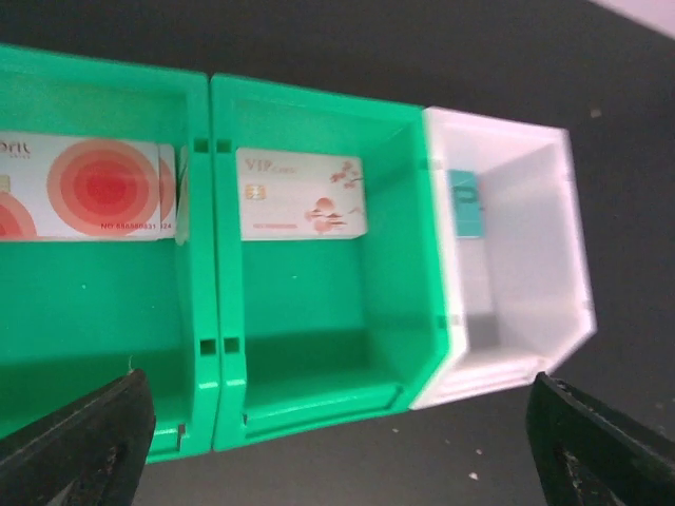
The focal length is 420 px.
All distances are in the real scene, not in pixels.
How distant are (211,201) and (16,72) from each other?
0.088 m

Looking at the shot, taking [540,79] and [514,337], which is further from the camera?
[540,79]

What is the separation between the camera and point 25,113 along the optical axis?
0.628ft

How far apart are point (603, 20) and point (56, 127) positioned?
1.825 ft

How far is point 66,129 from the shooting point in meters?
0.210

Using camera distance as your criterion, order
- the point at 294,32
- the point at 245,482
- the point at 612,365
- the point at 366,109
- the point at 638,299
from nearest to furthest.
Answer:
the point at 366,109 < the point at 245,482 < the point at 294,32 < the point at 612,365 < the point at 638,299

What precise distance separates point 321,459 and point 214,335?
13.9cm

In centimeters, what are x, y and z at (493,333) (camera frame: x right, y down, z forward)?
(12.5, 6.3, 33.3)

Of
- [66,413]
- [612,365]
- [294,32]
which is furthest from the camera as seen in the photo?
[612,365]

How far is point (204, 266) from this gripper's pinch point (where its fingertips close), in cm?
10.5

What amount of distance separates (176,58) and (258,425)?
230 mm

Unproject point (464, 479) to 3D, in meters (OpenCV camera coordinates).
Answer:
(0.094, 0.167, 0.307)

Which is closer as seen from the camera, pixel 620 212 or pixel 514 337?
pixel 514 337

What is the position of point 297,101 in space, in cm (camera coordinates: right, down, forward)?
(-2.0, -7.7, 20.6)

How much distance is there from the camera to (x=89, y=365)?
0.718ft

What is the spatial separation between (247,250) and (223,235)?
0.264ft

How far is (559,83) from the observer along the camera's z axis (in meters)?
0.419

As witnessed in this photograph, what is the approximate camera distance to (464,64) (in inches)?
14.50

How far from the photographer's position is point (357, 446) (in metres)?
0.277

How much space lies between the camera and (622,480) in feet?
0.210

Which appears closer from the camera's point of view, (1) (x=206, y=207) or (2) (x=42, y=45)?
(1) (x=206, y=207)

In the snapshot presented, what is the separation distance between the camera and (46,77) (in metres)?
0.166

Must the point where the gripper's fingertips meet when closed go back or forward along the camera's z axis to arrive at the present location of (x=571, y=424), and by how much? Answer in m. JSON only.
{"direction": "back", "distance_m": 0.019}

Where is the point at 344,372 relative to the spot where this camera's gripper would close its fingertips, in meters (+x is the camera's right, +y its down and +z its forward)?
(0.003, 0.043, 0.175)

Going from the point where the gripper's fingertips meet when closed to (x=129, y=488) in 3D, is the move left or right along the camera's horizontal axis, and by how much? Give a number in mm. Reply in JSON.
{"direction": "left", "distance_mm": 44}

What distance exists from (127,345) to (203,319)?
83mm

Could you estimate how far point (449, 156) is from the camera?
30.3 centimetres
